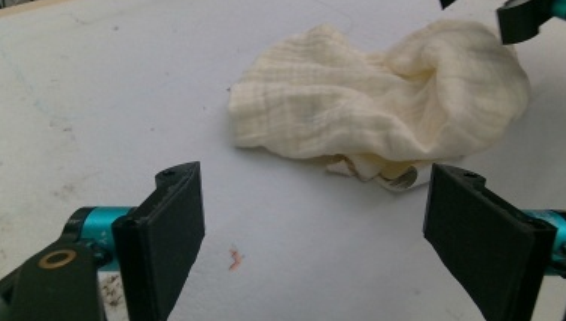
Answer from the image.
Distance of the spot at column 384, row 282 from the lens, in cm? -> 15.4 cm.
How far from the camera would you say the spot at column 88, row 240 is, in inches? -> 3.0 in.
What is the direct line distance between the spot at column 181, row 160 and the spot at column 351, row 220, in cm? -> 10.9 cm.
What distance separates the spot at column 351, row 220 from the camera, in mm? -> 177 mm.
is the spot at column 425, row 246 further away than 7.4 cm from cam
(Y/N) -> Y.
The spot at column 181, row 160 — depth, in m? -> 0.204 m.
